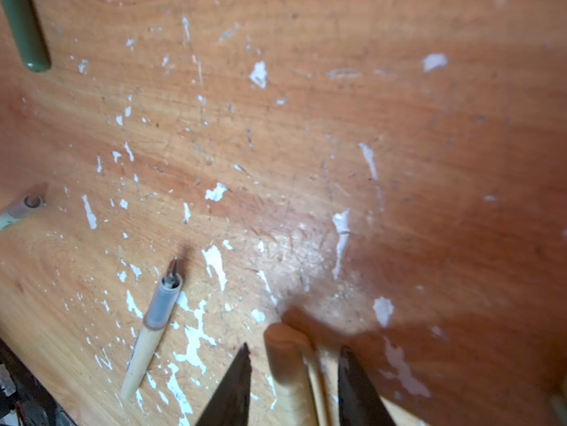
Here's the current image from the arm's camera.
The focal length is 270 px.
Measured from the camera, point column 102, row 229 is 0.159 m away.
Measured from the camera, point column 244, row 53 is 0.087 m away.
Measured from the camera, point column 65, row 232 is 0.185 m away.
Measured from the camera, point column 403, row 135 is 0.070 m away.
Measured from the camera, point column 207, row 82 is 0.098 m away.
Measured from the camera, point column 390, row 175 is 0.074 m away.
